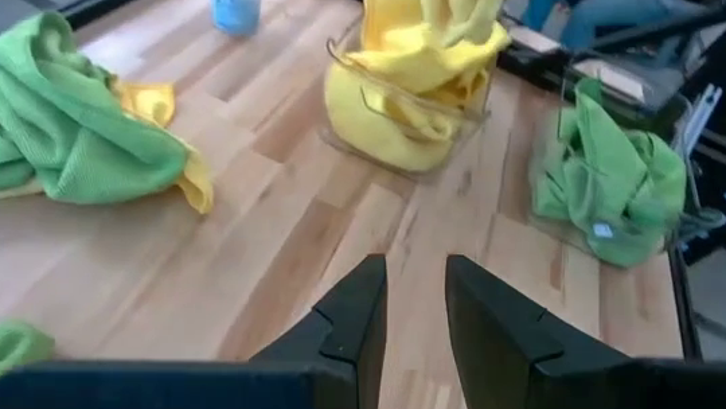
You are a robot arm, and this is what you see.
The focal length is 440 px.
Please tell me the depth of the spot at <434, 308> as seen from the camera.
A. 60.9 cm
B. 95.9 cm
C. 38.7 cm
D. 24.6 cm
C.
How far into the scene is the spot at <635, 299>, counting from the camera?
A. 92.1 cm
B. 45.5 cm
B.
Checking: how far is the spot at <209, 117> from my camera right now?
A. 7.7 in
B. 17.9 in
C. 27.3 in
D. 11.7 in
B.
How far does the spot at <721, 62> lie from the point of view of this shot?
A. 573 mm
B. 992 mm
A.
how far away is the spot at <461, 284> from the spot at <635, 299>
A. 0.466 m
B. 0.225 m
A.
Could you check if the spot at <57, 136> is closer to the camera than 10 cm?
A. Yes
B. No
B.
